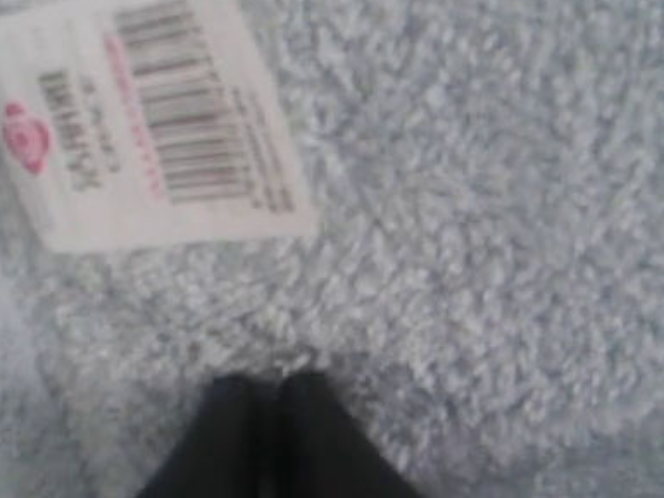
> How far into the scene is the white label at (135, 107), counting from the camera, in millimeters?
Along the camera's viewing axis, the white label at (135, 107) is 109 mm out.
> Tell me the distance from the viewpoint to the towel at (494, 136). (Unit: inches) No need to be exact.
The range from the camera to the towel at (494, 136) is 4 in.
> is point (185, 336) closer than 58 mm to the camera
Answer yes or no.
No.
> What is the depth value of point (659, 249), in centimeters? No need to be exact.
Seen from the camera, point (659, 249) lies at a depth of 11 cm.
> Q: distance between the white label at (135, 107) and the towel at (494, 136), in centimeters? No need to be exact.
The vector from the white label at (135, 107) to the towel at (494, 136) has a length of 5 cm.
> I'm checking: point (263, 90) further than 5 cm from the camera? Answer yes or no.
Yes.
